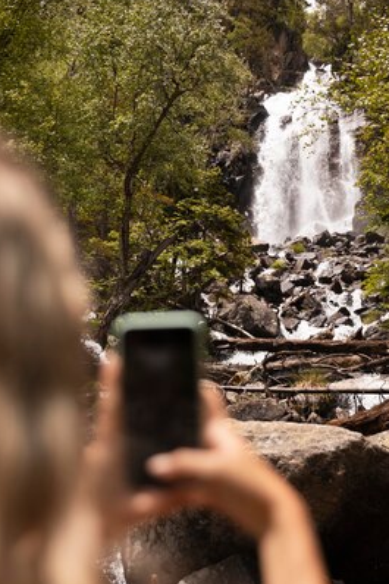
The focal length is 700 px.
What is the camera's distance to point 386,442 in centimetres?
1164

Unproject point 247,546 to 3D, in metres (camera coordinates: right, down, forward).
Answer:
(0.65, 3.12, 8.33)

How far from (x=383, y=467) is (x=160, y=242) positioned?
14.5 m

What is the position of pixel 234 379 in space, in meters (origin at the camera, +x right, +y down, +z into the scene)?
(1.02, 2.25, 17.79)

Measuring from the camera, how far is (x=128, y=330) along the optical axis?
1153 mm

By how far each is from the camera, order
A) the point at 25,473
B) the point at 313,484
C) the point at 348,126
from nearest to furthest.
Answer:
the point at 25,473
the point at 313,484
the point at 348,126

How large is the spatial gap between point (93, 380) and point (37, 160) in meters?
16.9

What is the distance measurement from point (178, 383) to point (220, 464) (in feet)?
0.53

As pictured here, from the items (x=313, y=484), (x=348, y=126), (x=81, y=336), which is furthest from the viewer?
(x=348, y=126)

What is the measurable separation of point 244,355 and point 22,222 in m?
21.4

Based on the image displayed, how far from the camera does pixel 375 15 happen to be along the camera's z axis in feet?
49.0

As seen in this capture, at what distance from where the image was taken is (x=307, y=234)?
4131cm

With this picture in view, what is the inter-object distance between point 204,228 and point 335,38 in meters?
41.8

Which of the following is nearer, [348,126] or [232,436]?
[232,436]

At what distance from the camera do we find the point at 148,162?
2382 centimetres

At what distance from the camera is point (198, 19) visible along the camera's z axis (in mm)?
22098

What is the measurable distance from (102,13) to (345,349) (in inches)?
513

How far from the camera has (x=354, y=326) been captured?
82.6 feet

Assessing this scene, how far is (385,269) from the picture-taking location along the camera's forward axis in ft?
57.3

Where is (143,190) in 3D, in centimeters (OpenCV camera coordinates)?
(-173, -342, 2393)

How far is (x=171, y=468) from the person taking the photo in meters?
1.04

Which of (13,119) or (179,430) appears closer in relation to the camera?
(179,430)

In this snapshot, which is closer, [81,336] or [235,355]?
[81,336]
